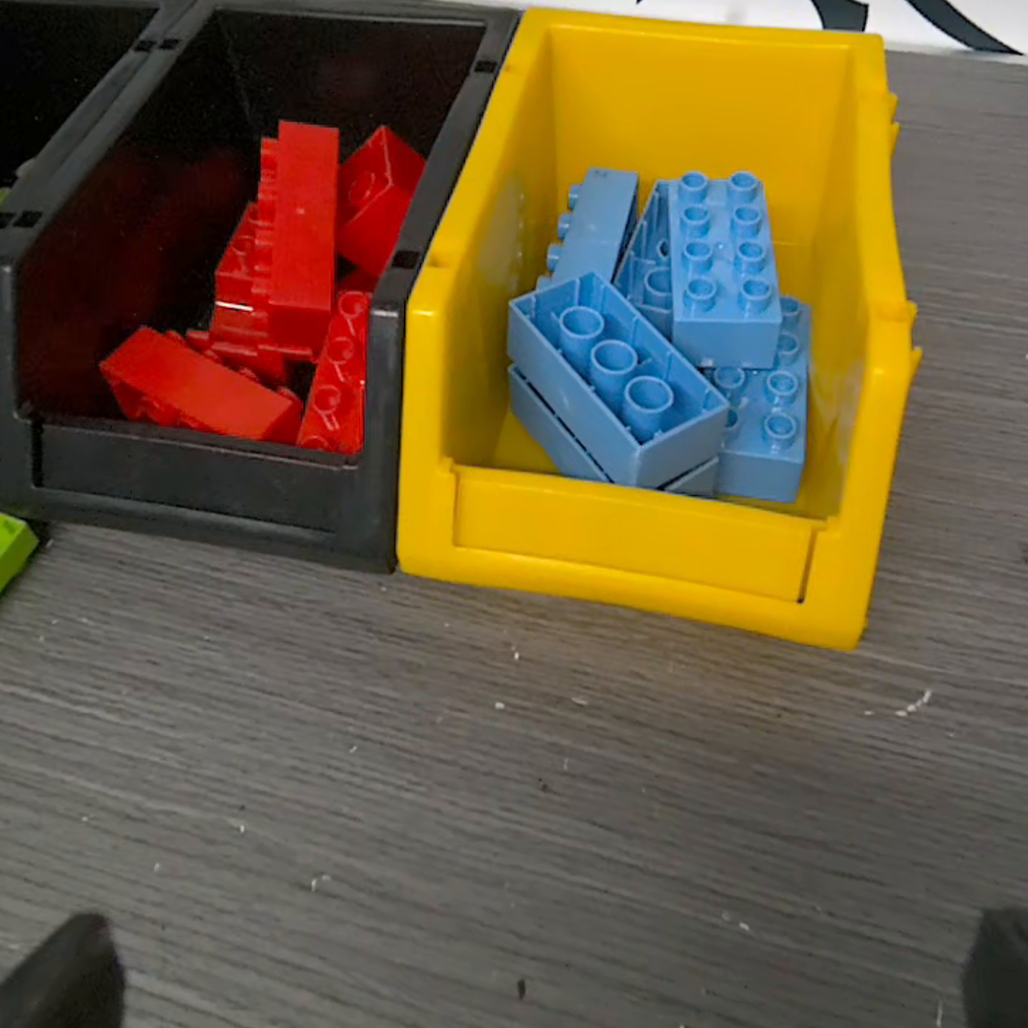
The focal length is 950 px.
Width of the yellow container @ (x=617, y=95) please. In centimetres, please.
12.1 cm

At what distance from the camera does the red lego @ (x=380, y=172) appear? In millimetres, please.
316 mm

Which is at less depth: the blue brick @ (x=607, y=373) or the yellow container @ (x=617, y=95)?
the blue brick

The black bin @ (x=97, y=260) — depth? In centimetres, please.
28.6 cm

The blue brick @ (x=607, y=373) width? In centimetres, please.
3.7 cm

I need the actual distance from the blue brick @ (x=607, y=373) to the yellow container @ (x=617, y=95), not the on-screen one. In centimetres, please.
11.3 cm

